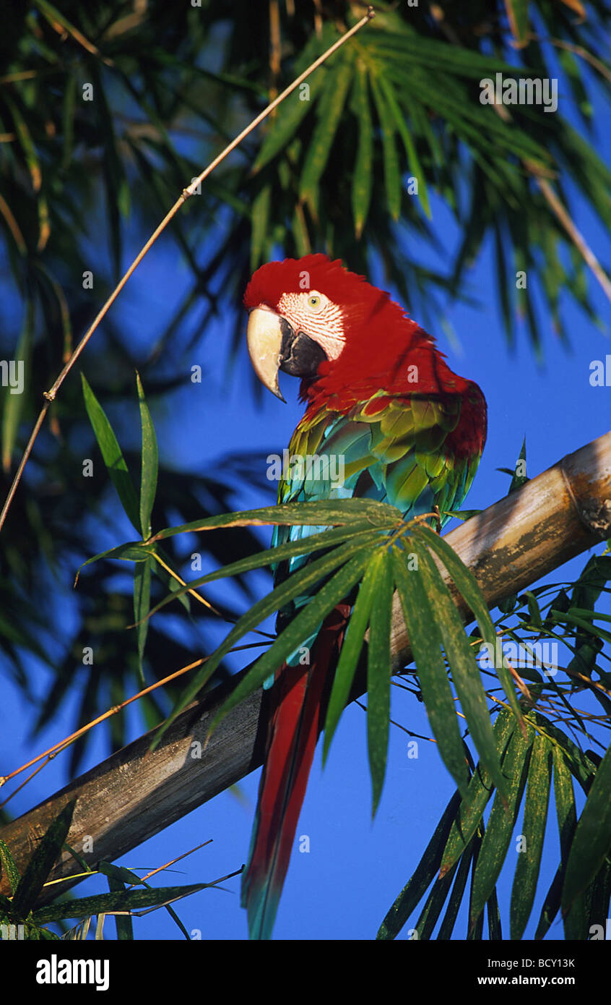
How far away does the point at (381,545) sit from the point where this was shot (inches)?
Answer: The depth is 42.4 in.
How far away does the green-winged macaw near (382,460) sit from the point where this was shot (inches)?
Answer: The depth is 54.0 in.
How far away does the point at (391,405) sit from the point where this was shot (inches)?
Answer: The depth is 56.3 in.
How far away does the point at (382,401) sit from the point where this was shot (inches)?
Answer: The depth is 56.6 in.
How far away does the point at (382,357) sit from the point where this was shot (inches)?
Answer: The depth is 61.9 in.
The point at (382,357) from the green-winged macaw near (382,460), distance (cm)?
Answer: roughly 24.5 cm
